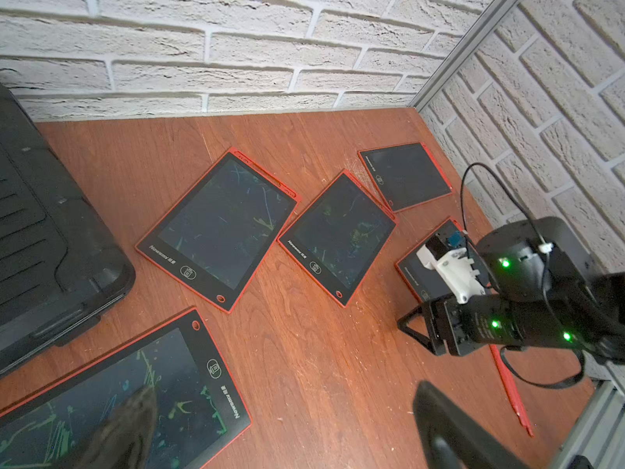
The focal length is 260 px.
Q: Tell me how far into the scene the table at pixel (284, 438) sits, measured from the camera. (Unit: inches)
A: Roughly 11.8 inches
Q: The spot at (333, 405) is how far from the camera (inches)?
A: Roughly 13.3 inches
Q: Which one's nearer, the spot at (270, 270) or the spot at (433, 289)?
A: The spot at (270, 270)
